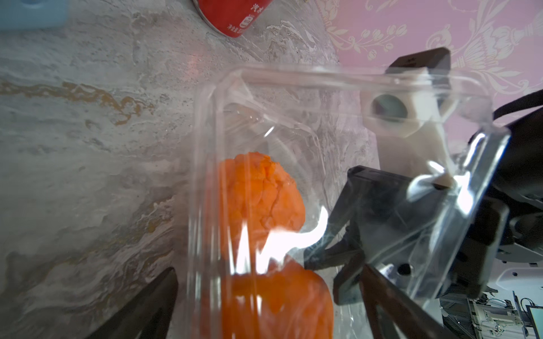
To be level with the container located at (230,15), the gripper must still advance 0.152 metres.
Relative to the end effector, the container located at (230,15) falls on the left.
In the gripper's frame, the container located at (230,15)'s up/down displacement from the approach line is 0.125 metres up.
